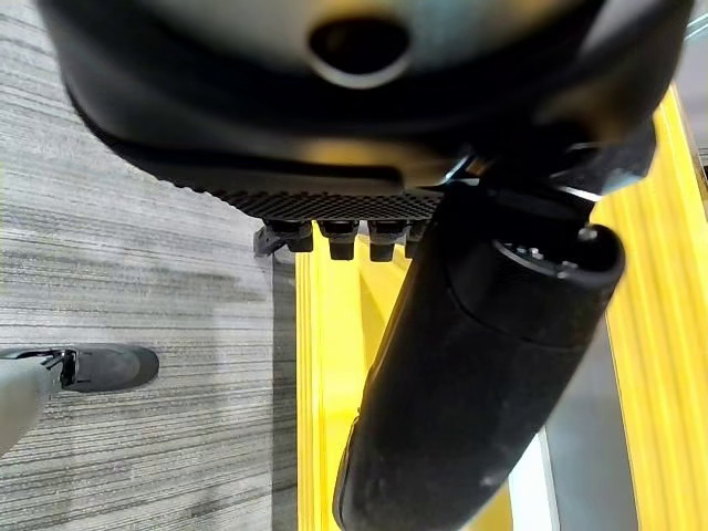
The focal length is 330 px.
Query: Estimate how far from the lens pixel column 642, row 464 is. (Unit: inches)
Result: 8.3 inches.
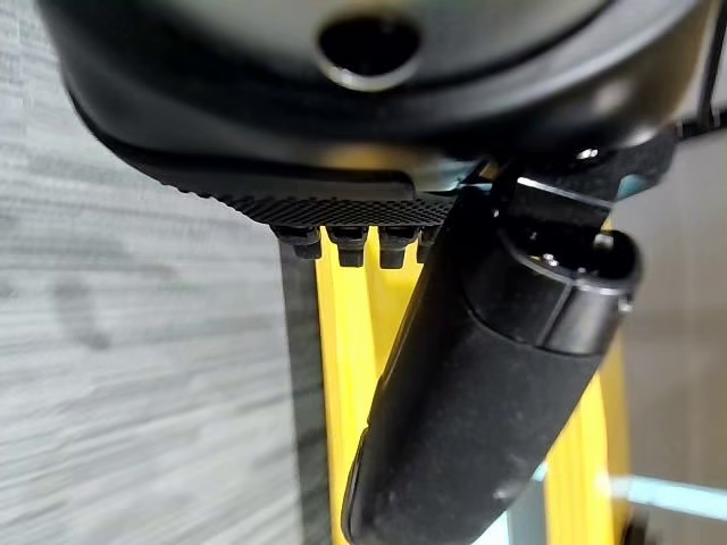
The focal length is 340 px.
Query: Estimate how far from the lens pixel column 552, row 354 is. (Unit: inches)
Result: 2.8 inches.
